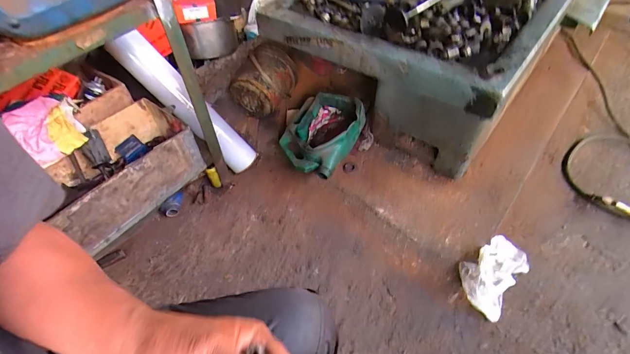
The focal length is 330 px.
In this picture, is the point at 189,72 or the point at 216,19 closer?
the point at 189,72

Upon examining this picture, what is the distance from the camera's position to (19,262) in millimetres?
275

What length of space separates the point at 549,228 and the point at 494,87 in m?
0.831

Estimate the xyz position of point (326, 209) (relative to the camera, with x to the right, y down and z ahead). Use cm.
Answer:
(3.8, 10.4, 104.6)

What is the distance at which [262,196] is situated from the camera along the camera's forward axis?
1071 mm

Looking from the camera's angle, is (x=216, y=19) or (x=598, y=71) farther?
(x=598, y=71)

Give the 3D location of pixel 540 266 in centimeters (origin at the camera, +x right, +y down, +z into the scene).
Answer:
(63.3, 25.0, 91.5)

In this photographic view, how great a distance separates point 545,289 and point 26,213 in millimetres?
1084

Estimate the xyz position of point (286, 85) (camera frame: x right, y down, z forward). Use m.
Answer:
(-0.107, -0.344, 1.232)

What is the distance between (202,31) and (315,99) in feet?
1.374

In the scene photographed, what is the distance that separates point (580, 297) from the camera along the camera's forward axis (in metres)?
0.855

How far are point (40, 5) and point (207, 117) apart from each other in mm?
420

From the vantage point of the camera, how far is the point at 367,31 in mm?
479

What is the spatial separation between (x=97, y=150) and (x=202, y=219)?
351 mm

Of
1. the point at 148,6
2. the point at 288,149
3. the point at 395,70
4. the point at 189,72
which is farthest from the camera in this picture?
the point at 288,149

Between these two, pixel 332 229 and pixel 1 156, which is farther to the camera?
pixel 332 229

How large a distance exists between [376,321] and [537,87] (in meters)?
1.208

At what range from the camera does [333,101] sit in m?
1.138

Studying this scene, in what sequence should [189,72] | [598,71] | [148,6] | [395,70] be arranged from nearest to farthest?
1. [395,70]
2. [148,6]
3. [189,72]
4. [598,71]

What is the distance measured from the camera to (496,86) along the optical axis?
0.383 meters

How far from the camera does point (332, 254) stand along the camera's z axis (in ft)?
3.064

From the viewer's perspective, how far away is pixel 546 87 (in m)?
1.381

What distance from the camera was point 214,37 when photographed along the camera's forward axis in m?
1.047
